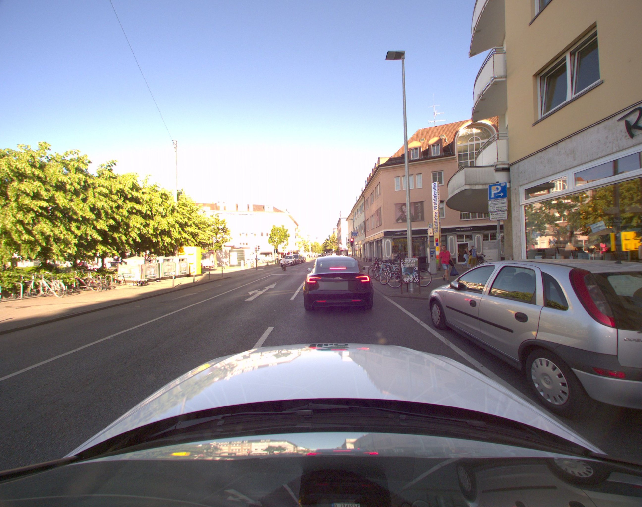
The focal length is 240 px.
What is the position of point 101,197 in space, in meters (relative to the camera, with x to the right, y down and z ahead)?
(-11.71, -2.79, 12.53)

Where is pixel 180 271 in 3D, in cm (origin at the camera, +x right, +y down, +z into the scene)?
(-1068, 140, 1776)

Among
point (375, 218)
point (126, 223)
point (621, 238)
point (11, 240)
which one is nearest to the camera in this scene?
point (621, 238)

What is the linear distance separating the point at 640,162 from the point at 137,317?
12388mm

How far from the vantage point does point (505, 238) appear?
10.8 m

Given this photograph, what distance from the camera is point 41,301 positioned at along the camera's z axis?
948cm

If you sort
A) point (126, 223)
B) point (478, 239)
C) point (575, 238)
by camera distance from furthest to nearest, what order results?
point (478, 239) → point (126, 223) → point (575, 238)

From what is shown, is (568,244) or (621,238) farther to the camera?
(568,244)

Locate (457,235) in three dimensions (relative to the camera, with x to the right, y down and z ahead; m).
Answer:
(13.72, -1.67, 24.90)

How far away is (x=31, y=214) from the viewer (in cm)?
1031

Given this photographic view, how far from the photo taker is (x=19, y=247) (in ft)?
33.1

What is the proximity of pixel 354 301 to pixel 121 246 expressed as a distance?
1544 centimetres

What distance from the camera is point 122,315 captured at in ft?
22.8

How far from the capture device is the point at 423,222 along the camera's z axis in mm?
25868

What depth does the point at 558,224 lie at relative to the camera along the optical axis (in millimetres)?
8206

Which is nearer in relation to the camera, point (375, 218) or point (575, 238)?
point (575, 238)

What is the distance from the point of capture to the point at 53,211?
433 inches

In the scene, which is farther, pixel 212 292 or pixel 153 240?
pixel 153 240

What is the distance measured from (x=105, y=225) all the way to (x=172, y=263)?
5.06 metres

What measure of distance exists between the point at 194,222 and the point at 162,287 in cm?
915

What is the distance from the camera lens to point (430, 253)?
14.5 m

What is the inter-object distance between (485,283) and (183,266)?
63.8 ft

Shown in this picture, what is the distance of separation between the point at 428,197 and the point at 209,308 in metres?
24.6
